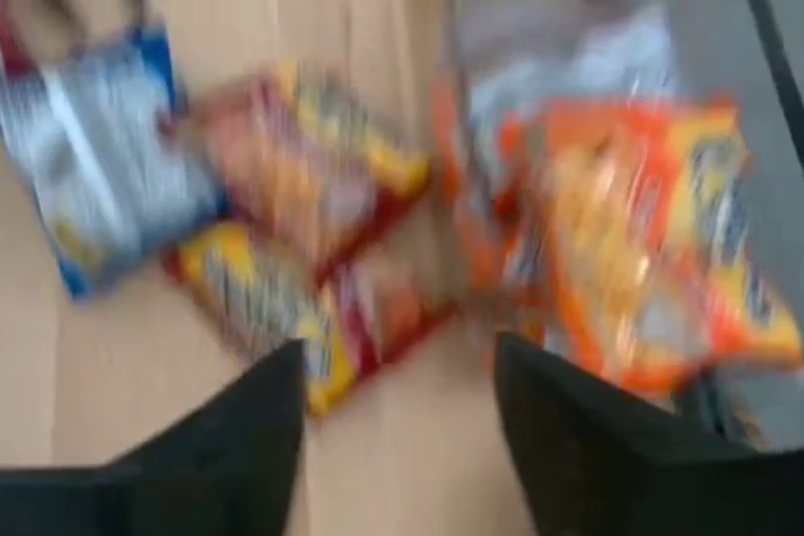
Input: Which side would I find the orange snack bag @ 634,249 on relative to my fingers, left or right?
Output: right
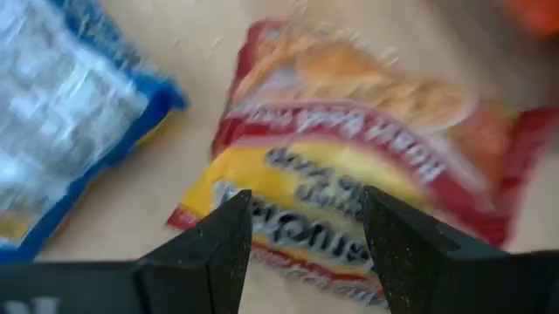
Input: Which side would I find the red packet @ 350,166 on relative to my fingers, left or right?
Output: right
